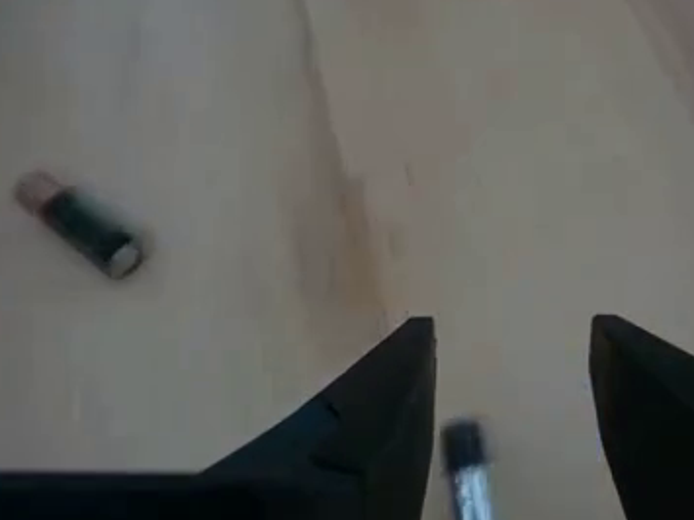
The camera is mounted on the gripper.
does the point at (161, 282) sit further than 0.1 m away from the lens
Yep
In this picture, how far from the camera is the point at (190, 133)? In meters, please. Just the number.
0.228
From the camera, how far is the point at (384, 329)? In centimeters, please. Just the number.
17.9
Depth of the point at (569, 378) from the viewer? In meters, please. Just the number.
0.161
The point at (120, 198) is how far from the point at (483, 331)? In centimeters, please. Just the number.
12.9
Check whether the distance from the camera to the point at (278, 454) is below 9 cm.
Yep
